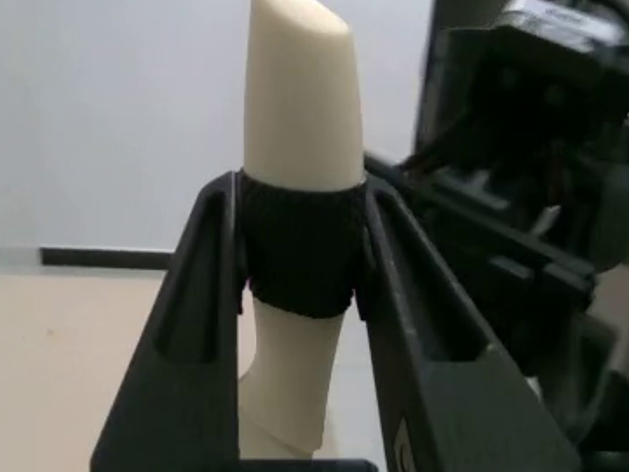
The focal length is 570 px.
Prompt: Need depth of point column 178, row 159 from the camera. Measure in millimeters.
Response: 1729 mm

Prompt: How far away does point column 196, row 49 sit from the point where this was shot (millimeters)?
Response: 1612 mm

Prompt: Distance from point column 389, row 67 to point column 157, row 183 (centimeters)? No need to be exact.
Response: 81 cm

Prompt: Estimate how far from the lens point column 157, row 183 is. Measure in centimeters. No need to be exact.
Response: 174 cm

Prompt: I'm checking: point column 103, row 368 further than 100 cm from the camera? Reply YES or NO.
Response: NO

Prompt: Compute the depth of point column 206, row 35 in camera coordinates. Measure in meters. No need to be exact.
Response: 1.61 m

